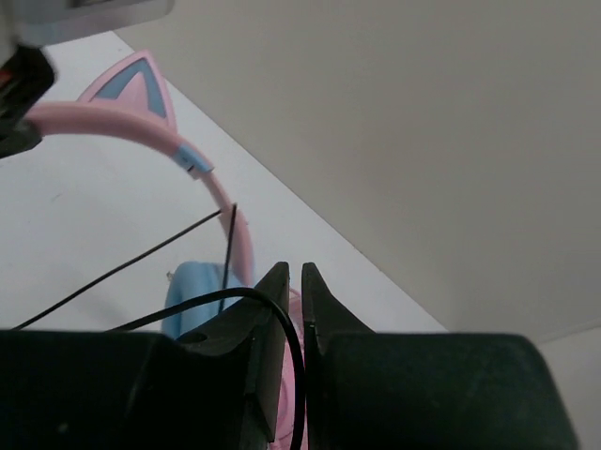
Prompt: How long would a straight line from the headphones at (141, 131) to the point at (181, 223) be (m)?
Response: 0.344

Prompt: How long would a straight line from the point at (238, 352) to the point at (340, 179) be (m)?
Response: 0.617

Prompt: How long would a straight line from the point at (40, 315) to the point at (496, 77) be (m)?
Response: 0.615

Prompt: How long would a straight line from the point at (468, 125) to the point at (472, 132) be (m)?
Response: 0.014

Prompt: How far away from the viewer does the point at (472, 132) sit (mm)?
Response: 546

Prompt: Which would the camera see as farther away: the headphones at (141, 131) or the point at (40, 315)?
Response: point at (40, 315)

